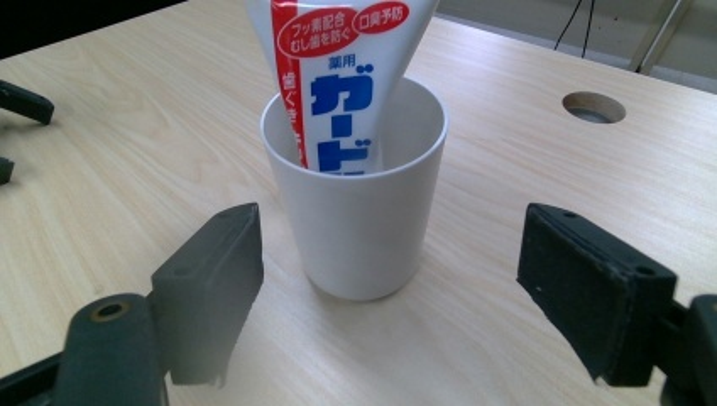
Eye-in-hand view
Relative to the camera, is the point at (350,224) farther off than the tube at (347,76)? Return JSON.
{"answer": true}

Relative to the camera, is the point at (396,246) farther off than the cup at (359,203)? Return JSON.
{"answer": true}

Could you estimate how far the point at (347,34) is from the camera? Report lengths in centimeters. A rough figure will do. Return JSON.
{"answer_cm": 11}

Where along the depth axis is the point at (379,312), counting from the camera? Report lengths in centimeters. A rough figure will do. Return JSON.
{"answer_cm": 19}

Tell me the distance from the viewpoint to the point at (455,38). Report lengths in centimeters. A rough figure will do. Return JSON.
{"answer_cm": 42}

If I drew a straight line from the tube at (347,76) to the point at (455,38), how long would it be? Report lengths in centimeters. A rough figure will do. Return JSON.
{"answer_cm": 36}

